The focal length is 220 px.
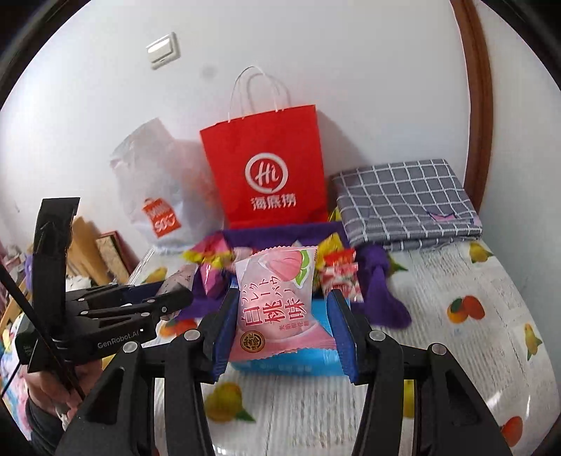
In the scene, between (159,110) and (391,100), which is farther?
(159,110)

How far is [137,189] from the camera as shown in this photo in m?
0.393

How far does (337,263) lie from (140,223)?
492 mm

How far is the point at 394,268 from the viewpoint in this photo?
355 mm

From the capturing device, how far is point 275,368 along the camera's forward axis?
0.761 ft

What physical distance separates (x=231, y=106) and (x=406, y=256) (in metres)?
0.501

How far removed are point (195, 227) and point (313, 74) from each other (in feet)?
1.455

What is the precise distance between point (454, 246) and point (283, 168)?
1.306 ft

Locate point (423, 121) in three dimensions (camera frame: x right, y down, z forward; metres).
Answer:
(0.350, -0.296, 0.404)

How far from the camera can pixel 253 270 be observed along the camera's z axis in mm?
117

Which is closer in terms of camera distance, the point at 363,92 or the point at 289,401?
the point at 289,401

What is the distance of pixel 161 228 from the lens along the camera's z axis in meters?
0.466

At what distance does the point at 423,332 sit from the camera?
245mm

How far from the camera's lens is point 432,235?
0.351m

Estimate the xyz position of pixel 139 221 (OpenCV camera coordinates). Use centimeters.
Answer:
(-38.3, -4.6, 47.3)

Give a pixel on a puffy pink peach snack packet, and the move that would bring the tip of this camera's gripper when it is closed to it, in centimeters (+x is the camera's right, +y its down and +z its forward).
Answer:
(277,302), offset (-0.5, -0.5, -2.7)

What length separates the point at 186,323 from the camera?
13.04 inches
